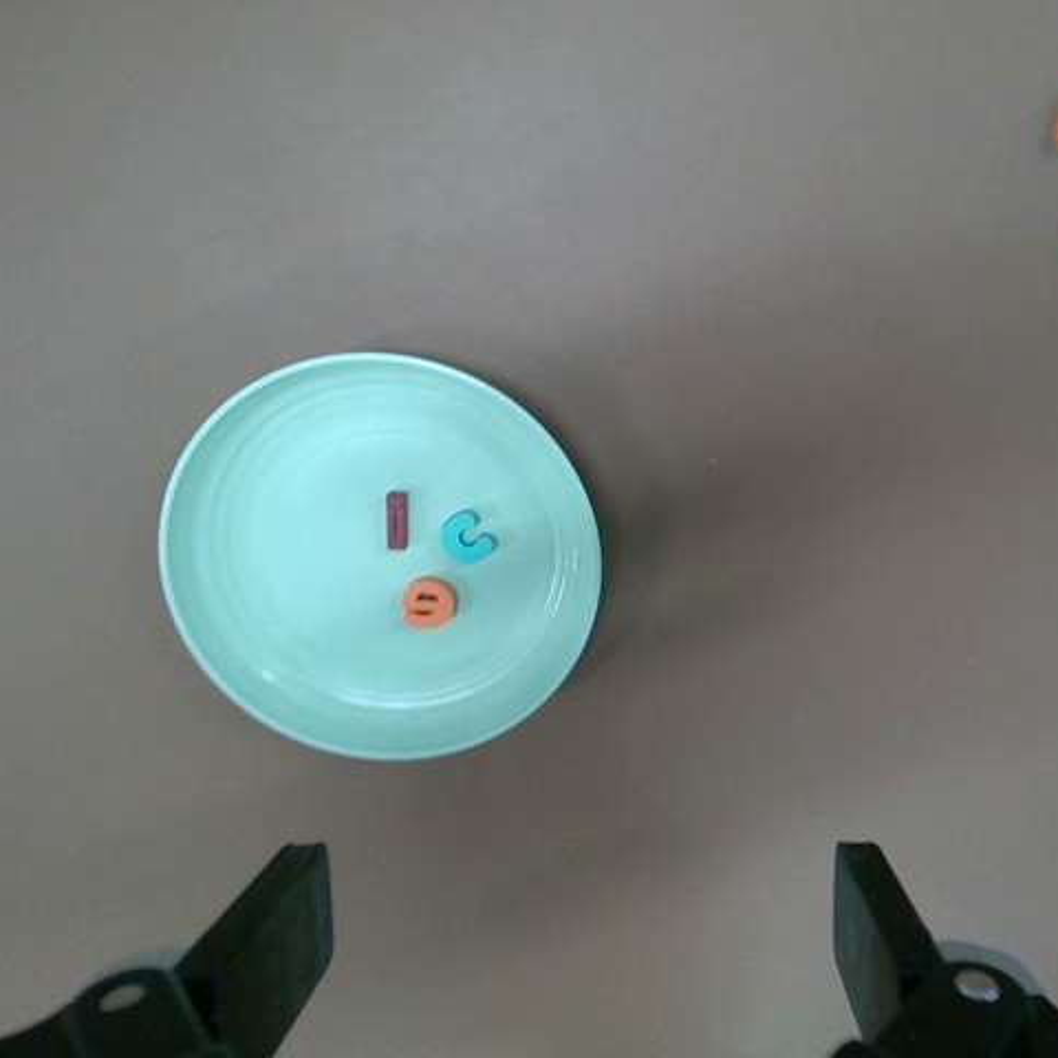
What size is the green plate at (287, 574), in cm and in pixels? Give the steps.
Real size ~ 19.7 cm
Opposite edges: (159, 556), (600, 556)
Size in pixels = 600 - 159 = 441 px
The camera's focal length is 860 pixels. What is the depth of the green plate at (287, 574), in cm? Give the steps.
Distance = focal length * real size / size in pixels = 860 * 19.7 / 441 = 38.4 cm
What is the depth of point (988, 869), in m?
0.510
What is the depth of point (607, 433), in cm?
40.7
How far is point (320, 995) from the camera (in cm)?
48.8
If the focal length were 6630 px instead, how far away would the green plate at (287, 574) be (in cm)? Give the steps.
Distance = focal length * real size / size in pixels = 6630 * 19.7 / 441 = 296.2 cm
